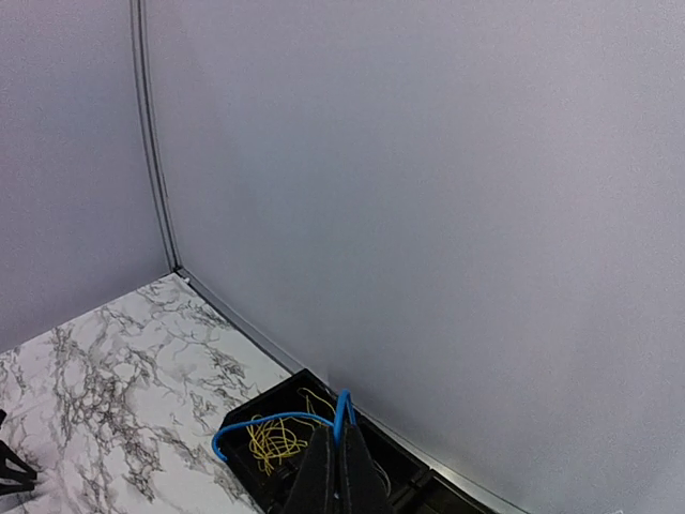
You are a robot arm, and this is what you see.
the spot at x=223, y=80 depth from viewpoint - 519 mm.
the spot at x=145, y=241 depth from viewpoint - 905 mm.
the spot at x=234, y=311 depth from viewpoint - 789 mm.
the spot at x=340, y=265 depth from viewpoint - 474 mm.
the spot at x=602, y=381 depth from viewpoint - 267 mm.
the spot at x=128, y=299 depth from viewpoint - 820 mm.
